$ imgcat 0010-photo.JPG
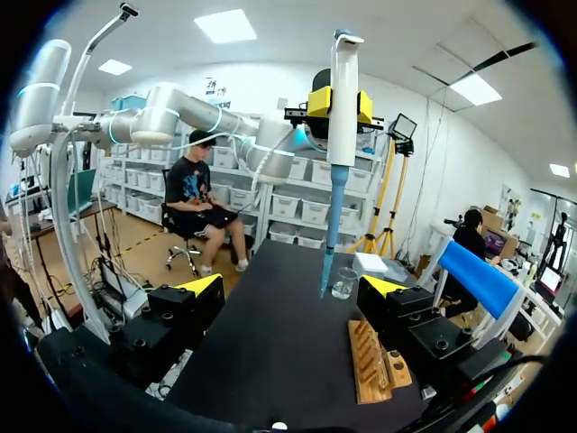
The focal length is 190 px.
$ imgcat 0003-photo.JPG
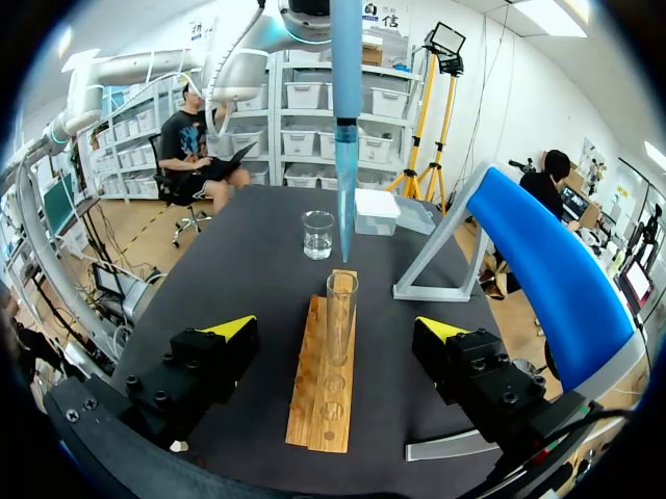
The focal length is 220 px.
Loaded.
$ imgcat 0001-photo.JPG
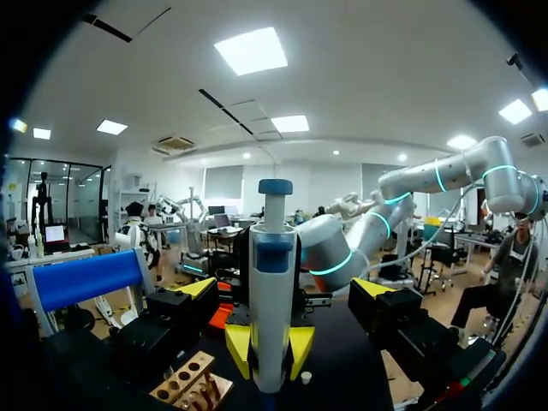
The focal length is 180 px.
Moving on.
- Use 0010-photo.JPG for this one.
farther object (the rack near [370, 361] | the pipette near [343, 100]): the rack
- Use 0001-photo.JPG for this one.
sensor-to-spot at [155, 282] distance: 1.99 meters
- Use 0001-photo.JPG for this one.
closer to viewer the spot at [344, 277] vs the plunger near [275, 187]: the plunger near [275, 187]
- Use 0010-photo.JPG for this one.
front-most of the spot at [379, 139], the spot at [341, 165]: the spot at [341, 165]
